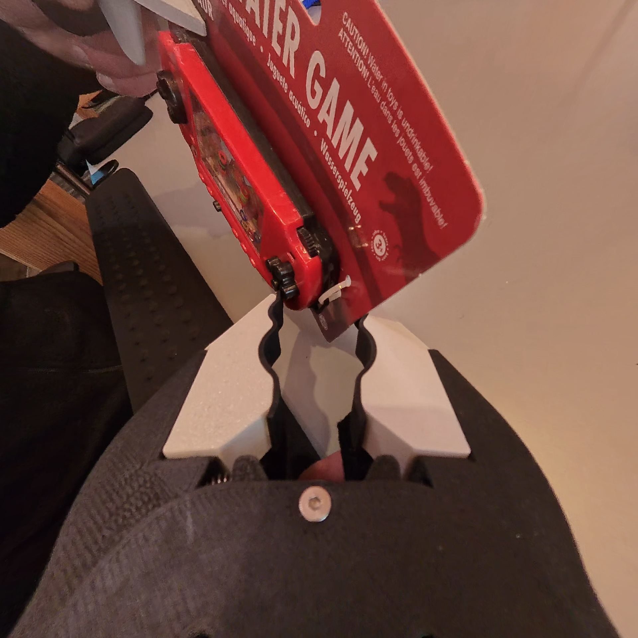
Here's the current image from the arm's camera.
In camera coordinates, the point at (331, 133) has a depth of 3.5 in.
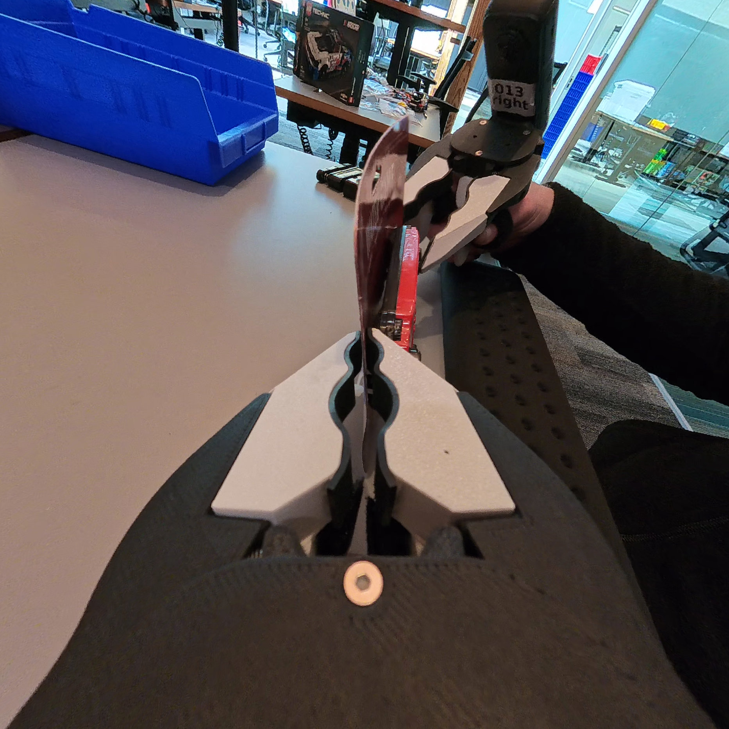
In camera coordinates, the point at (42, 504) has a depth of 5.7 in.
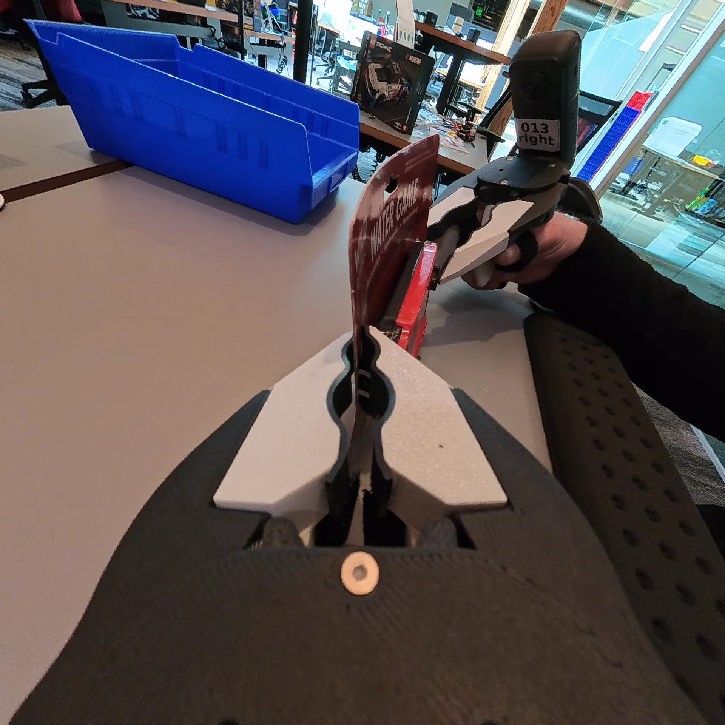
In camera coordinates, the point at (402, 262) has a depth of 7.8 in.
